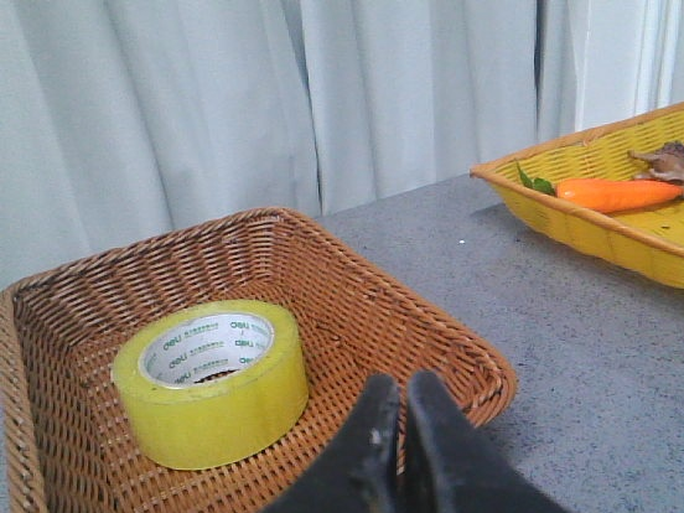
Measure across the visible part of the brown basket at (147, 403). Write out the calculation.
Real span ≈ 24.1 cm
Opposite edges: (9, 472), (394, 280)
Span in pixels = √((394 - 9)² + (472 - 280)²) = 430 px
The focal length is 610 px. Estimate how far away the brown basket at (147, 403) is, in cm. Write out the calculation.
Depth = focal length · real span / span in pixels = 610 · 24.1 / 430 = 34.2 cm
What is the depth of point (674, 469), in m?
0.347
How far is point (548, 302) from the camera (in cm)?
50.8
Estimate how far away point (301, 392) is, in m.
0.385
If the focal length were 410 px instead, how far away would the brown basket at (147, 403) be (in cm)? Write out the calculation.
Depth = focal length · real span / span in pixels = 410 · 24.1 / 430 = 23.0 cm
